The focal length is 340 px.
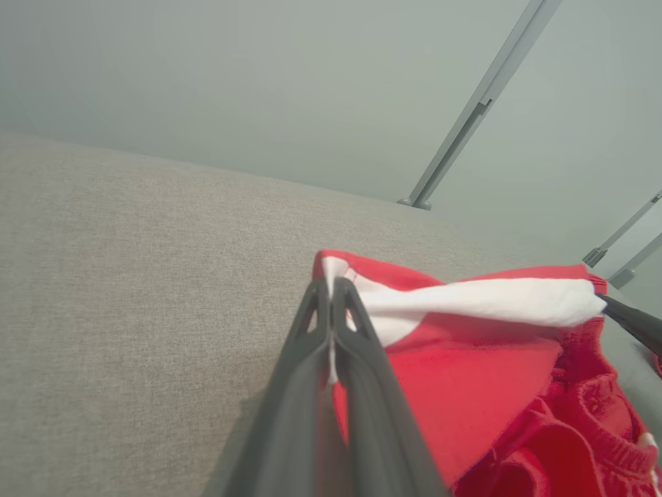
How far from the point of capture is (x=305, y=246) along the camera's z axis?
0.881 feet

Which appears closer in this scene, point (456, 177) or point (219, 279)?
point (219, 279)

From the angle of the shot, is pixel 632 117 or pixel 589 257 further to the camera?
pixel 589 257

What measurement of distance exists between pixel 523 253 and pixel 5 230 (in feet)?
1.749

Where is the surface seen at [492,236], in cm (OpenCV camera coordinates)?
(22.3, -1.7, 46.9)

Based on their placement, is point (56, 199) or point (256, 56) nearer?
point (56, 199)

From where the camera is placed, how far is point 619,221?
45.66 inches

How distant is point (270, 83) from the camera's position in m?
0.528

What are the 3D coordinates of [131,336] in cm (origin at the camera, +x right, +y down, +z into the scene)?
(-9.4, 4.2, 16.1)

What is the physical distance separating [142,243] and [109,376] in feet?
0.287

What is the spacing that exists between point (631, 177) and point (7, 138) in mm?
1381

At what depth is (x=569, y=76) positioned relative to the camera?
0.686m

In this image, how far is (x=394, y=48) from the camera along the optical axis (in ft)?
1.801

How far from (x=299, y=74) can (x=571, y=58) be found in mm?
562

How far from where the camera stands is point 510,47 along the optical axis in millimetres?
604

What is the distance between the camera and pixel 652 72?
73.6cm

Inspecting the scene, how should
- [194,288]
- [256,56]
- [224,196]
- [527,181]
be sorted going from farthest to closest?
[527,181], [256,56], [224,196], [194,288]

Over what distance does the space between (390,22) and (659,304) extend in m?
1.257

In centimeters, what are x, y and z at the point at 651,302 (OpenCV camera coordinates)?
(107.1, 18.2, 109.5)

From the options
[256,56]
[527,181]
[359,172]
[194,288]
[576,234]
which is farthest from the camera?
[576,234]

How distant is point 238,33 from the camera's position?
464 mm

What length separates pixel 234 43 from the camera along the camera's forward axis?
0.472 m

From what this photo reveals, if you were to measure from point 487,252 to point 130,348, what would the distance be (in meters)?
0.383
